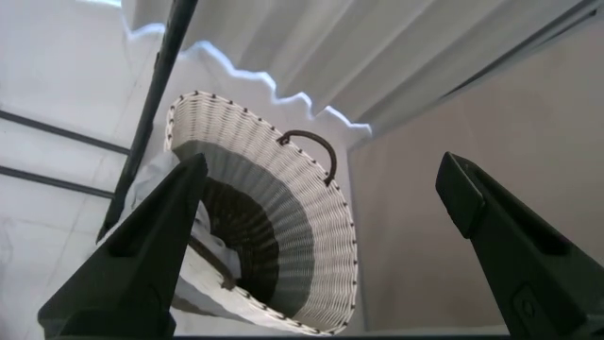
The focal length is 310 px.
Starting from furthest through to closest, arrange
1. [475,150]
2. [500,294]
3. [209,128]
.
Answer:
[475,150] → [209,128] → [500,294]

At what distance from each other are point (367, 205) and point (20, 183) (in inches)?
44.14

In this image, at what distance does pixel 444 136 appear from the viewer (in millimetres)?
1119

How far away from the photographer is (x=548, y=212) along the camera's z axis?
791 millimetres

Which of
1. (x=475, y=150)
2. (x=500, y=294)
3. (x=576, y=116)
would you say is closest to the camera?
(x=500, y=294)

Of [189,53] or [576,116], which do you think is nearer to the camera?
[576,116]

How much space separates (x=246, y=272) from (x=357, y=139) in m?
0.93

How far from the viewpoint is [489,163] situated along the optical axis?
0.96 m

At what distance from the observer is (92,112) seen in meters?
0.90

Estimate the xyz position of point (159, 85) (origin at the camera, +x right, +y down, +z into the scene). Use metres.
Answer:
(-0.253, -0.151, 0.549)

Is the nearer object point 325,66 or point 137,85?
point 137,85

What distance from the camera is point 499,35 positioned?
1099 mm

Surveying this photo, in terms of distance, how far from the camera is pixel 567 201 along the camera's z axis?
769mm

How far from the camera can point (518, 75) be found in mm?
975

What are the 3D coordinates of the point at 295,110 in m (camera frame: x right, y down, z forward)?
(-0.020, -0.269, 1.408)

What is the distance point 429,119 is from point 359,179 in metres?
0.39

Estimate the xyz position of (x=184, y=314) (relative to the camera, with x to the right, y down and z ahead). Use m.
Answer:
(-0.311, 0.388, 0.812)

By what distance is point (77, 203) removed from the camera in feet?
2.60

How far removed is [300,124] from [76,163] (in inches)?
33.73

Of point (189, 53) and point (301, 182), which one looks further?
point (189, 53)

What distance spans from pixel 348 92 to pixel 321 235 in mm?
834

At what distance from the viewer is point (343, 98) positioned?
1.42 metres

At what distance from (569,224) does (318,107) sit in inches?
39.15
